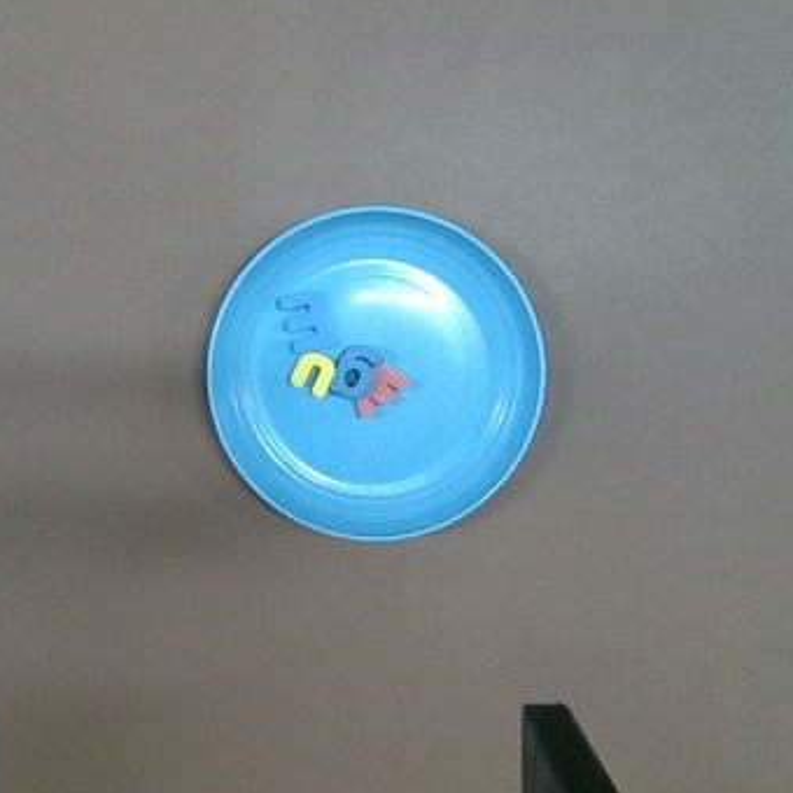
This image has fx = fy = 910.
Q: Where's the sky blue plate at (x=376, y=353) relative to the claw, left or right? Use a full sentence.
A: The lateral correction needed for the sky blue plate at (x=376, y=353) is to the right.
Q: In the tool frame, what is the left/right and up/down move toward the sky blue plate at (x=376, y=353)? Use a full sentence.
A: The in-plane displacement from the gripper axis to the sky blue plate at (x=376, y=353) amounts to 0.050 metres right and 0.038 metres up.
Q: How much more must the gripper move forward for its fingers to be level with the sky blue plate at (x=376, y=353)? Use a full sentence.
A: Moving straight along its axis, the tool tip reaches the level of the sky blue plate at (x=376, y=353) after 0.388 metres.
